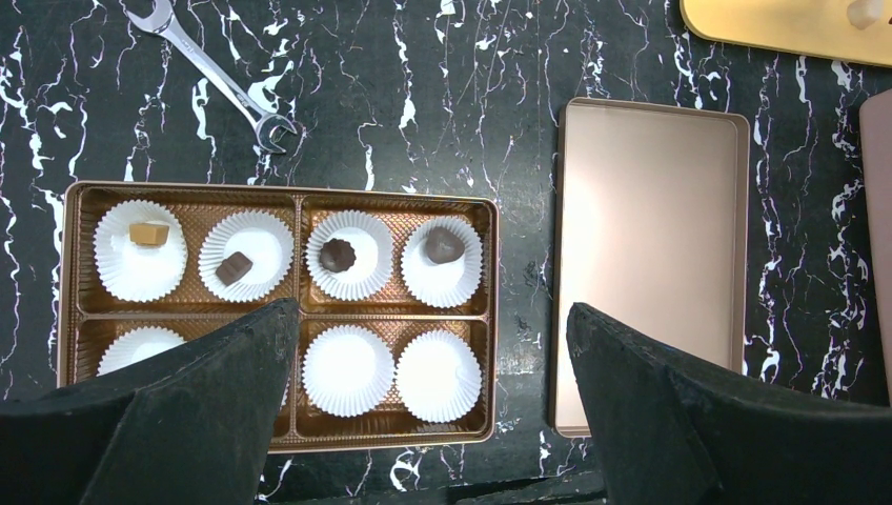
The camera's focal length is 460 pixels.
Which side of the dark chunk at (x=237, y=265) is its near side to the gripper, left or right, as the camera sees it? right
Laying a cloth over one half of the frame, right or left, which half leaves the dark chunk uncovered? right
